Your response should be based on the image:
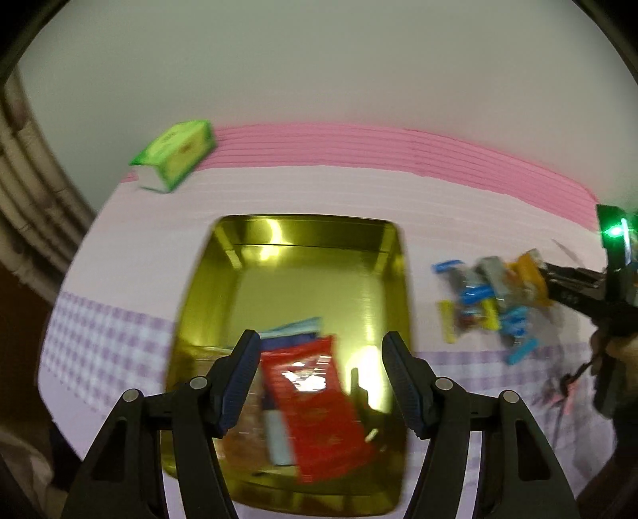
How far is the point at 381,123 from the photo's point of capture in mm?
383

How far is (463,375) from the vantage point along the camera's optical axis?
0.180 m

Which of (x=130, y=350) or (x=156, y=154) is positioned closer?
(x=130, y=350)

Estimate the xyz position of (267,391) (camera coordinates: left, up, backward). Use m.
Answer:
(0.039, -0.089, -0.162)

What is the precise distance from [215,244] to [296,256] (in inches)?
3.20

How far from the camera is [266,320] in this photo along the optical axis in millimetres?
215

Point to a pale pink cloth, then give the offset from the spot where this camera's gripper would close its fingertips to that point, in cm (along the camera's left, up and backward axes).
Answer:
[303,192], offset (2.1, 13.3, -16.9)

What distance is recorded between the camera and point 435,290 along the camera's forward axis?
225 mm

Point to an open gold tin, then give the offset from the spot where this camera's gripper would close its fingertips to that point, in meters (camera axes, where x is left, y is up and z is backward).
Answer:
[319,288], offset (0.000, 0.018, -0.100)

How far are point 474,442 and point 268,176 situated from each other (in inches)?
15.48

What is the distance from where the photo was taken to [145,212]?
0.302 metres

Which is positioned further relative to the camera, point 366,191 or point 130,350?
point 366,191

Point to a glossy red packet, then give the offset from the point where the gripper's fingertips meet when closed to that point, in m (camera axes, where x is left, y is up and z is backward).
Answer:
(315, 407), offset (0.003, -0.060, -0.021)

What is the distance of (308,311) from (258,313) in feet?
0.152

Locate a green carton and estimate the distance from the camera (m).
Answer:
[176,158], 0.301 m

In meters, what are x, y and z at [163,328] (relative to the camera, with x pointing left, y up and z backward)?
(0.159, -0.059, -0.208)

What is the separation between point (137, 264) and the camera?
9.89 inches

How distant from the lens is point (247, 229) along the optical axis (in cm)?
23.2

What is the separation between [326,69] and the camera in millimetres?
307

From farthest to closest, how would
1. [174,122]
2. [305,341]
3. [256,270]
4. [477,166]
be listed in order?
1. [174,122]
2. [477,166]
3. [256,270]
4. [305,341]

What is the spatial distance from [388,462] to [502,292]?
0.186 m
